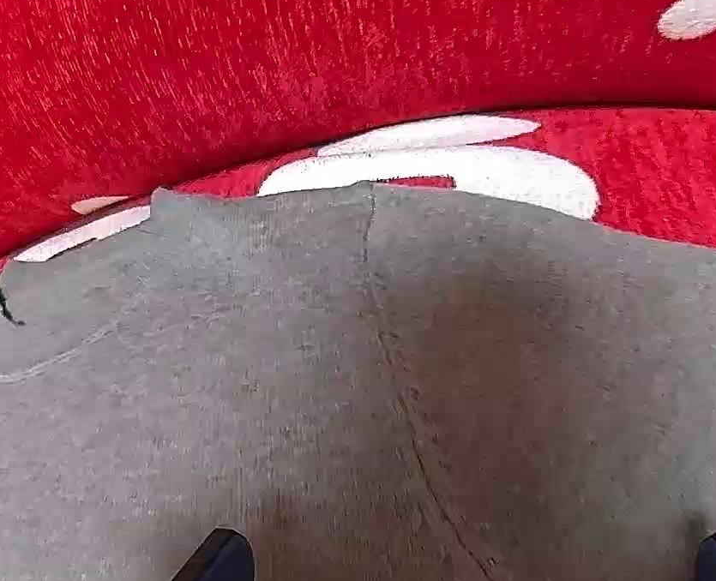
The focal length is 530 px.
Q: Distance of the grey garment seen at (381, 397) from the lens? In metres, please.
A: ~0.138 meters.
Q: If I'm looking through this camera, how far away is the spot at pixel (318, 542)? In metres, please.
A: ~0.117 meters.
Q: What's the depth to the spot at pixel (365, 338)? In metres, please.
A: ~0.152 meters.
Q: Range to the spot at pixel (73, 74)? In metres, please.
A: ~0.192 meters.
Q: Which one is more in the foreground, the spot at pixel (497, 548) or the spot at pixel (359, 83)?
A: The spot at pixel (497, 548).
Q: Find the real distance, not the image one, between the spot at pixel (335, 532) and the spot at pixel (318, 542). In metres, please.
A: ~0.005 meters.
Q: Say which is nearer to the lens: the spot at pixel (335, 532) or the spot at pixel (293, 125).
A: The spot at pixel (335, 532).
